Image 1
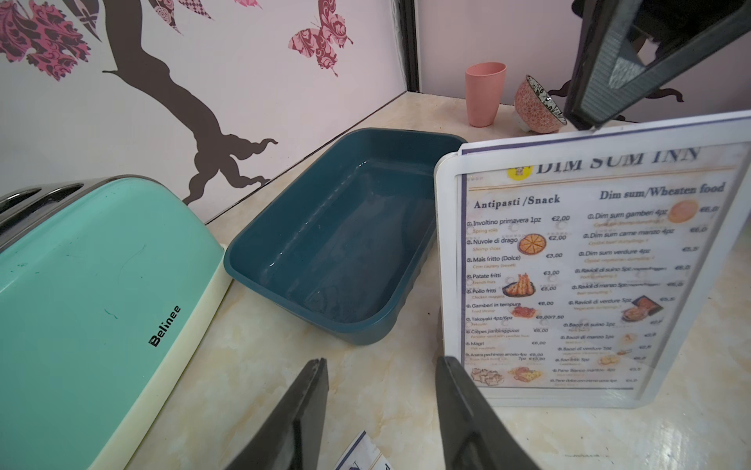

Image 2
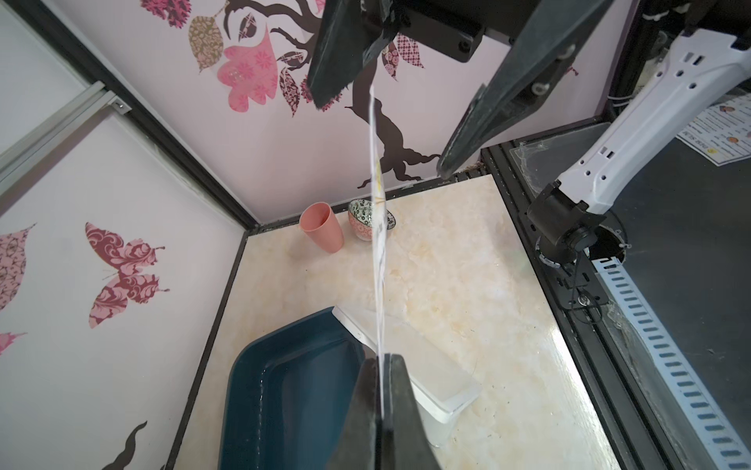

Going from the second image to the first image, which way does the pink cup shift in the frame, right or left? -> Right
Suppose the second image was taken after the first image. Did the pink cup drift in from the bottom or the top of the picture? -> The top
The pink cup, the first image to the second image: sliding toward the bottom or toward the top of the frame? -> Toward the bottom
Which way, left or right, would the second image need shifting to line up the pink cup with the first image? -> Right
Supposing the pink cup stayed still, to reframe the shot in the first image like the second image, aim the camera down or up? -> Up
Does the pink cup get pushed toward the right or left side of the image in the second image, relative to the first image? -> Left
